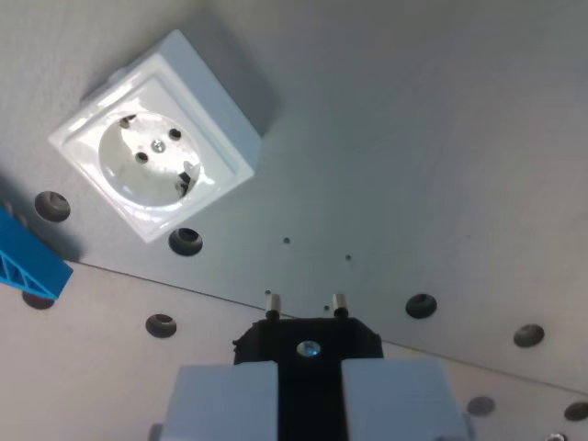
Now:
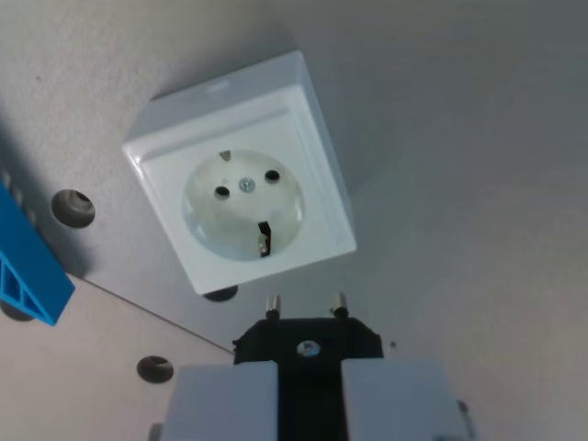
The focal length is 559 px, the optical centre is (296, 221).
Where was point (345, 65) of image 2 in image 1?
[218, 30]
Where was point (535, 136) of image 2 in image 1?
[396, 45]
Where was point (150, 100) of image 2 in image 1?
[79, 102]
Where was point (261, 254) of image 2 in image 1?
[179, 197]
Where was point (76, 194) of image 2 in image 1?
[54, 195]
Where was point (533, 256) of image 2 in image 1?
[437, 150]
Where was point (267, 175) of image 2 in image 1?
[171, 134]
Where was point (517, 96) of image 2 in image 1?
[368, 15]
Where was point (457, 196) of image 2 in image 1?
[352, 114]
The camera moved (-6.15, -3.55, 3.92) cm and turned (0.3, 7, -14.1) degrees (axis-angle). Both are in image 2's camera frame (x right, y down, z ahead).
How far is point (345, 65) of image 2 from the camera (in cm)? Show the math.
In image 1: (218, 30)
Lens distortion: small
Corrected for the turn = (218, 30) rotated by (-0.3, -7, 14.1) degrees = (198, 8)
Shift in x = 198 - 345 = -147 px
Pixels from centre = 198 - 296 = -98 px
Depth = (focal length · move right - pixels from centre · move ahead) / shift = (559 · (-6.15) - (-98) · 3.92) / (-147) = (-3437.85 - (-384.16)) / (-147) = -3053.69 / (-147) = 20.8 cm
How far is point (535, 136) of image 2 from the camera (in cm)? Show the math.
In image 1: (396, 45)
Lens distortion: small
Corrected for the turn = (396, 45) rotated by (-0.3, -7, 14.1) degrees = (366, 72)
Shift in x = 366 - 535 = -169 px
Pixels from centre = 366 - 296 = 70 px
Depth = (focal length · move right - pixels from centre · move ahead) / shift = (559 · (-6.15) - 70 · 3.92) / (-169) = (-3437.85 - 274.4) / (-169) = -3712.25 / (-169) = 22.0 cm
